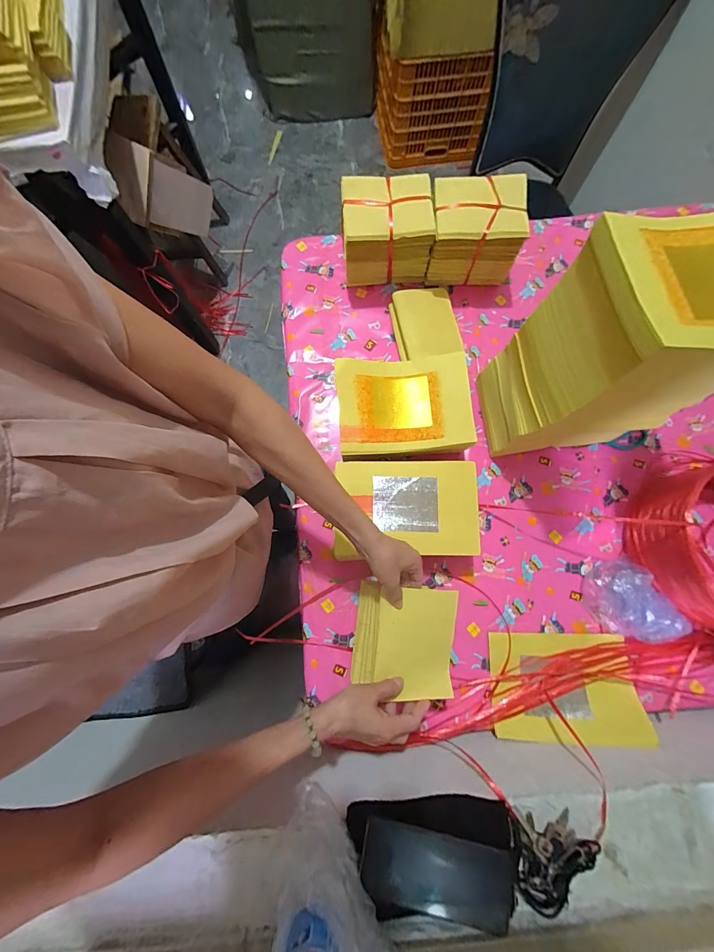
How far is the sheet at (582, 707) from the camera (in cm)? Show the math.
Edge pixels: (492, 729), (657, 732)
Real span: about 27.2 cm
Span in pixels = sqrt((657 - 492)^2 + (732 - 729)^2) = 165 px
Focal length: about 340 px
Distance from the camera = focal length * real span / span in pixels = 340 * 27.2 / 165 = 56.0 cm
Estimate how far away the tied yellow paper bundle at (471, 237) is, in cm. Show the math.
Edge pixels: (478, 176), (478, 286)
Real span: about 21.4 cm
Span in pixels = 286 - 176 = 110 px
Distance from the camera = focal length * real span / span in pixels = 340 * 21.4 / 110 = 66.1 cm
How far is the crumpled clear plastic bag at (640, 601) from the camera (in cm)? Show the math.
Edge pixels: (595, 564), (660, 642)
Real span: about 17.1 cm
Span in pixels = sqrt((660 - 595)^2 + (642 - 564)^2) = 102 px
Distance from the camera = focal length * real span / span in pixels = 340 * 17.1 / 102 = 57.0 cm
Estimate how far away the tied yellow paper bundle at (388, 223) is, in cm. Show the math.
Edge pixels: (390, 176), (390, 284)
Real span: about 21.2 cm
Span in pixels = 284 - 176 = 108 px
Distance from the camera = focal length * real span / span in pixels = 340 * 21.2 / 108 = 66.7 cm
